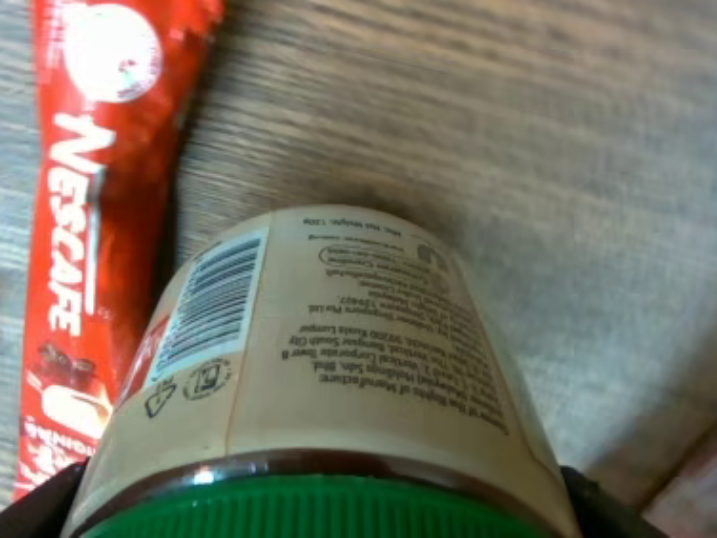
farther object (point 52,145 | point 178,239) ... point 178,239
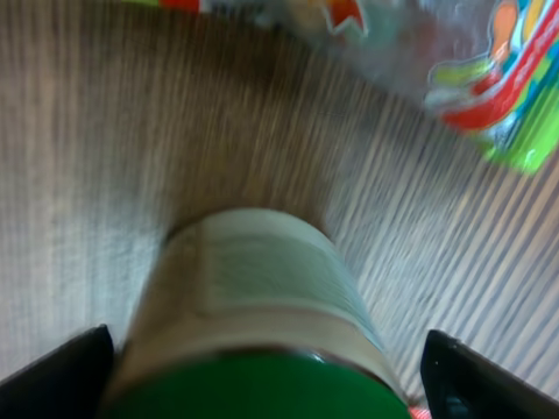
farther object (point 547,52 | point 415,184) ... point 415,184
